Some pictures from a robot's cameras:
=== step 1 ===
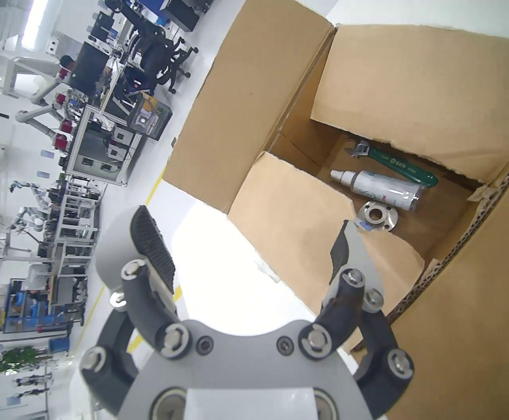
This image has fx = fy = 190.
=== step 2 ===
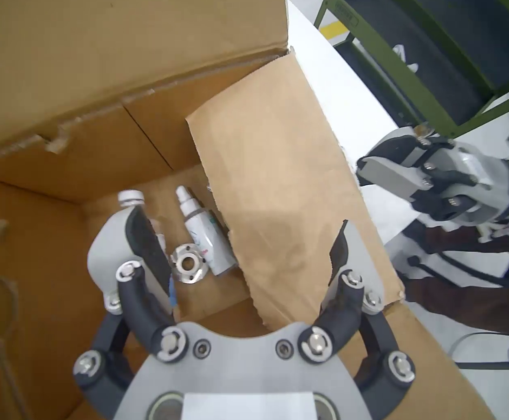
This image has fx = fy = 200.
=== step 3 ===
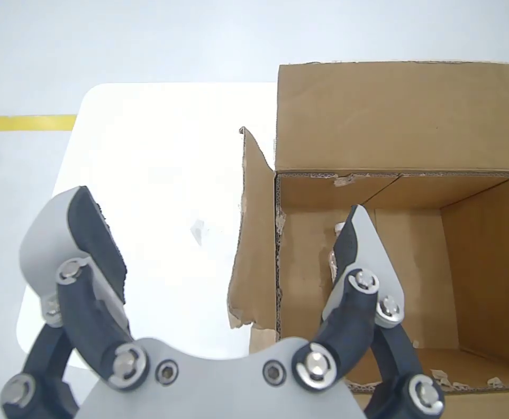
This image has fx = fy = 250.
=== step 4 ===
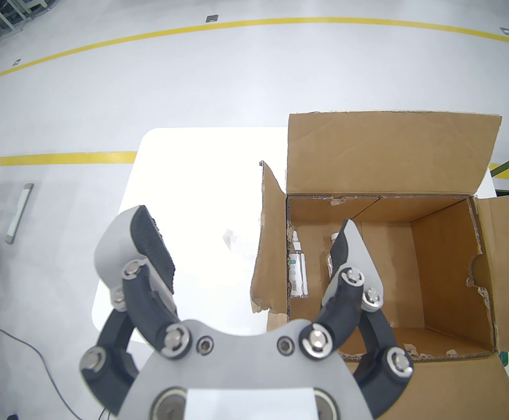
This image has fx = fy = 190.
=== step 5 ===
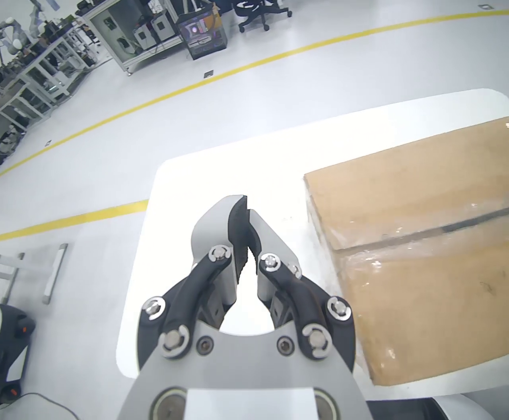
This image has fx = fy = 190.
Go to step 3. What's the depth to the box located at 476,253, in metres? about 0.39 metres
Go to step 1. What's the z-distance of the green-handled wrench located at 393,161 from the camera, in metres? about 0.30 metres
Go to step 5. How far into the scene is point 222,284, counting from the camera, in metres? about 0.09 metres
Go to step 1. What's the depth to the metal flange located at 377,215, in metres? about 0.30 metres
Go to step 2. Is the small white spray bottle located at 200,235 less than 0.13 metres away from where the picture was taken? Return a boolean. false
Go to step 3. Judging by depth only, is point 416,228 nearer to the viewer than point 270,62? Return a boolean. true
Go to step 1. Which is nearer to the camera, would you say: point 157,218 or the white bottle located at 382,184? the white bottle located at 382,184
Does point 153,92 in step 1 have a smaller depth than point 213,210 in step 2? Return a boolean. false
